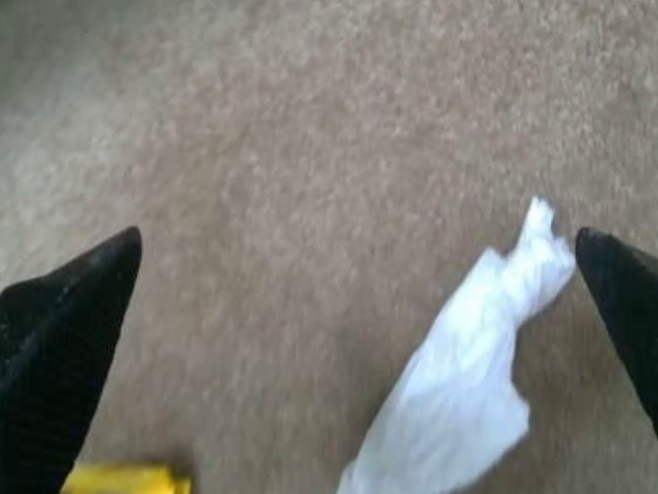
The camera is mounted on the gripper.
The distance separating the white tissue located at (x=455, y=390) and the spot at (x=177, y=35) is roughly 8.2 inches.
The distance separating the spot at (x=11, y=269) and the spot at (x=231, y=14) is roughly 7.0 inches.
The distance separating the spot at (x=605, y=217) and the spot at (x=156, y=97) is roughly 9.3 inches.
